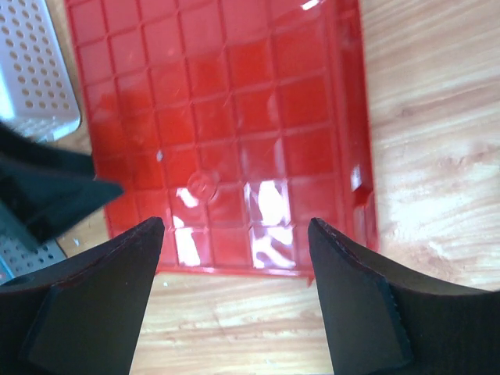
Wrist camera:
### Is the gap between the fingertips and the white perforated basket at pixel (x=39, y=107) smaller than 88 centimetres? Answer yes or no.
yes

